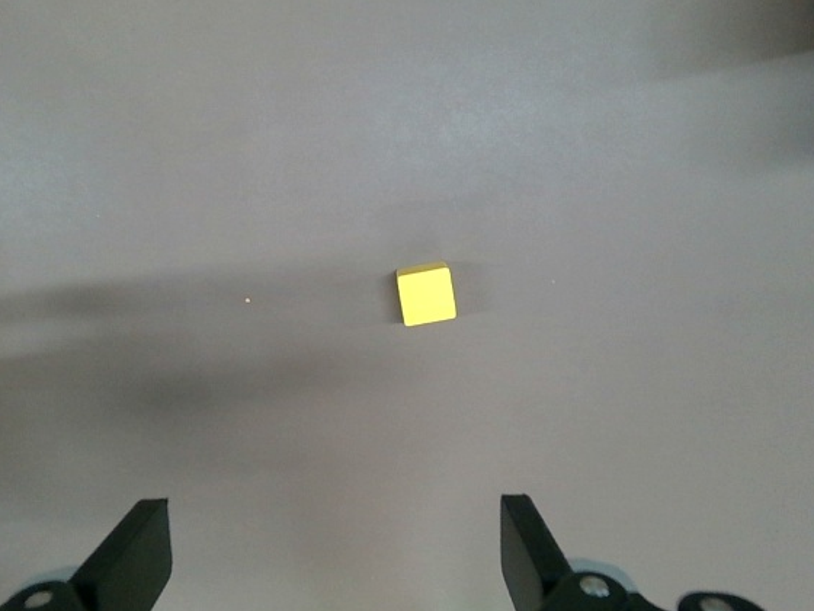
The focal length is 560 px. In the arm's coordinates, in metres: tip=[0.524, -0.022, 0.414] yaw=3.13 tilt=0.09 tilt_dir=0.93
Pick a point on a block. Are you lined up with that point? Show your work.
Block: pixel (425, 296)
Where the gripper would land: (379, 283)
Offset right in the image: about 0.044 m
Offset up in the image: about -0.004 m
Image right, in the arm's axes = (cos(yaw), sin(yaw)) = (cos(3.13), sin(3.13)) = (-1.000, 0.012)
Image up, in the arm's axes = (-sin(yaw), cos(yaw)) = (-0.012, -1.000)
Move = offset right * image right + offset up * image up = 0.044 * (-1.000, 0.012) + (-0.004) * (-0.012, -1.000) = (-0.044, 0.005) m
Target = tip + move = (0.524, -0.022) + (-0.044, 0.005) = (0.480, -0.017) m
Length of the move = sqrt((-0.044)^2 + 0.005^2) = 0.044 m
Lined up (within 0.02 m)? 0.044 >= 0.02, so no
